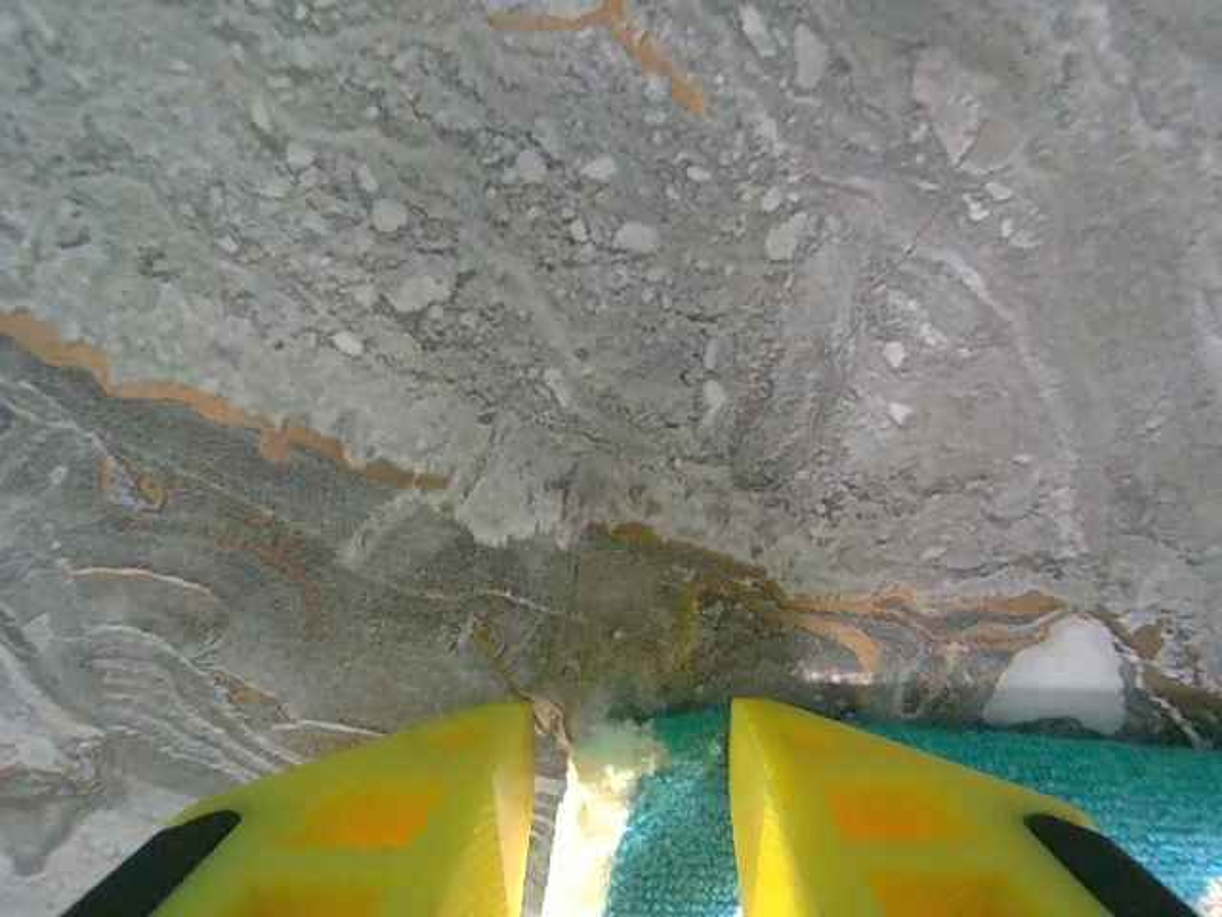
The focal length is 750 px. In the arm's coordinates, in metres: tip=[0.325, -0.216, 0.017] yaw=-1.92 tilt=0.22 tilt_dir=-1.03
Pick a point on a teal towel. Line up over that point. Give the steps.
Teal towel: at (1152, 797)
Where the gripper would land: (628, 732)
Offset right in the picture ≈ 0.068 m
Offset up in the picture ≈ -0.010 m
Picture right, in the arm's axes = (cos(yaw), sin(yaw)) = (cos(-1.92), sin(-1.92)) = (-0.342, -0.940)
Picture up, in the arm's axes = (-sin(yaw), cos(yaw)) = (0.940, -0.342)
Move = offset right × picture right + offset up × picture up = 0.068 × (-0.342, -0.940) + (-0.010) × (0.940, -0.342) = (-0.033, -0.061) m
New position = tip + move = (0.325, -0.216) + (-0.033, -0.061) = (0.292, -0.277) m
Distance to move = √((-0.033)² + (-0.061)²) = 0.069 m
Lined up already (within 0.02 m)? 0.069 ≥ 0.02, so no
